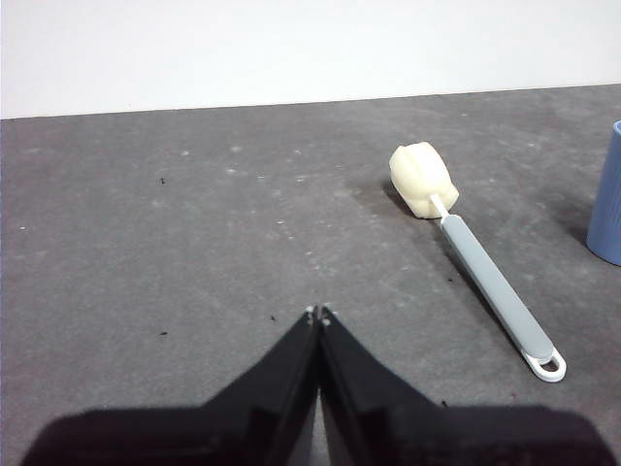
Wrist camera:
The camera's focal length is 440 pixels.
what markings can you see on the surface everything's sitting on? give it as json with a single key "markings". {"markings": "small dark and light specks"}
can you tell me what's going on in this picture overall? a cleaning tool with a cream, sponge-like head and a grey handle lies on a dark grey surface, with part of a blue object at the right edge. a dark gripper pokes in from the bottom, and the background behind the surface is plain white. most of the surface is empty.
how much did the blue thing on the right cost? can't tell from the photo
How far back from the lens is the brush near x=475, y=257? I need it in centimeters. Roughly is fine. Close to 34 cm.
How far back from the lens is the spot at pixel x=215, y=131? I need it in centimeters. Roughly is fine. The spot at pixel x=215, y=131 sits about 64 cm away.
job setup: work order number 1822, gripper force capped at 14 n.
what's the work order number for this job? the work order number is 1822.
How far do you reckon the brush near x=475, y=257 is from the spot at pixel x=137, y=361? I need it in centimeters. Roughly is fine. Close to 25 cm.
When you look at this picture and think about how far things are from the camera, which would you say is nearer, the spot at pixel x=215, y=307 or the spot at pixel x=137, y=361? The spot at pixel x=137, y=361 is nearer.
